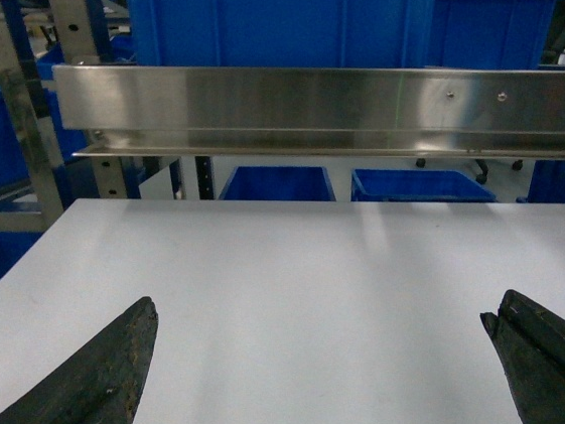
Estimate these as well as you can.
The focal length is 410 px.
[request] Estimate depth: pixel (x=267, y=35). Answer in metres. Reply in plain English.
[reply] The distance from the camera to pixel (x=267, y=35) comes out to 0.430 m.
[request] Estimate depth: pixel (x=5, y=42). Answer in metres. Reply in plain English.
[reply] The distance from the camera to pixel (x=5, y=42) comes out to 0.495 m.
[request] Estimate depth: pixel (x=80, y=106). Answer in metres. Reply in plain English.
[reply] The distance from the camera to pixel (x=80, y=106) comes out to 0.466 m.
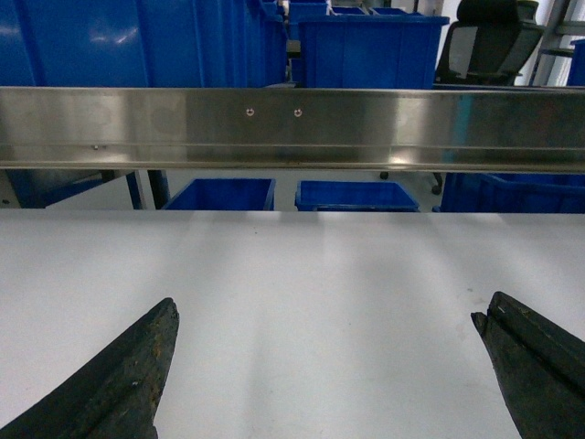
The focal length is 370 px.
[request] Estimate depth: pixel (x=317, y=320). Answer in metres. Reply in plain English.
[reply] The distance from the camera to pixel (x=317, y=320) comes out to 0.362 m.
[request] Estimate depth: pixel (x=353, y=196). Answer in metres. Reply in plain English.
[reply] The distance from the camera to pixel (x=353, y=196) comes out to 1.553 m.
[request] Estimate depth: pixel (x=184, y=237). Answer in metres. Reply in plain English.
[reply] The distance from the camera to pixel (x=184, y=237) comes out to 0.489 m.
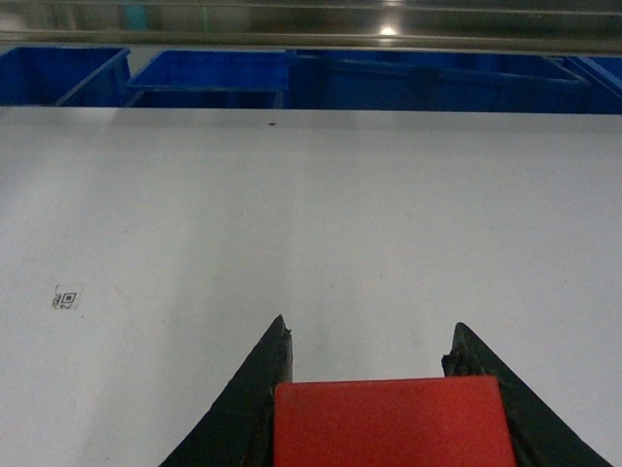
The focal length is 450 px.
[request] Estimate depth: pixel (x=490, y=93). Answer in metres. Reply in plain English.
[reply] The distance from the camera to pixel (x=490, y=93) comes out to 0.724 m.
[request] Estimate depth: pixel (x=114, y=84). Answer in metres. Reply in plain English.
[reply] The distance from the camera to pixel (x=114, y=84) comes out to 1.286 m.
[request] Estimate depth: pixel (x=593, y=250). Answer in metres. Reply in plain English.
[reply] The distance from the camera to pixel (x=593, y=250) comes out to 0.332 m.
